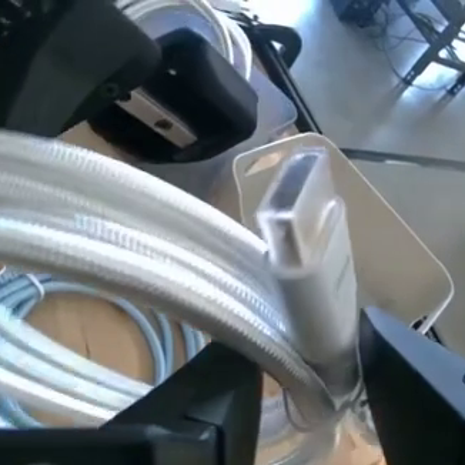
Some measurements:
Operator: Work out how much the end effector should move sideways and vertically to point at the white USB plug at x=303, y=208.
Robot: left 0.6 centimeters, up 3.6 centimeters
